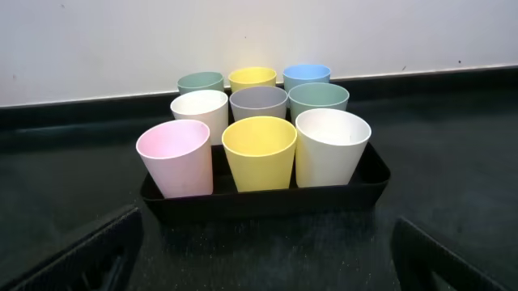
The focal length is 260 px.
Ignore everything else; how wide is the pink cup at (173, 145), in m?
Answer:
0.063 m
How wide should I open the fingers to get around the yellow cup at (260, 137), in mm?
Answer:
61 mm
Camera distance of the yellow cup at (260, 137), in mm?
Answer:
286 mm
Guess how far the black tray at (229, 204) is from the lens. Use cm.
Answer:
26.2 cm
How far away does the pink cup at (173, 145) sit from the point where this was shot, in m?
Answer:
0.281 m
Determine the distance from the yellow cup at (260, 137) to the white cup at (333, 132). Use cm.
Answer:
7.9 cm
